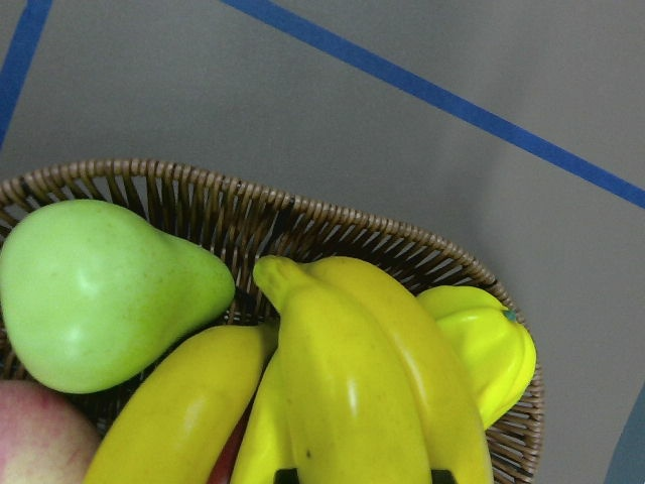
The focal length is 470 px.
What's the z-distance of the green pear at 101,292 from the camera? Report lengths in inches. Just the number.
6.0
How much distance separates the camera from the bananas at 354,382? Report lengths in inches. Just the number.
5.1
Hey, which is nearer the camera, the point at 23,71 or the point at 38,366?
point at 38,366
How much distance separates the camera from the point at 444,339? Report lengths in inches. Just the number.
6.4
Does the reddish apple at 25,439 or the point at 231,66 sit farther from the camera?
point at 231,66
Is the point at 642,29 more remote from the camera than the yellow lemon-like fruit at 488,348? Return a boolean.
true
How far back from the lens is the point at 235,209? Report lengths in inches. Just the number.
8.1
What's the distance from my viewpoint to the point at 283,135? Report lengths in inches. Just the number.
9.3
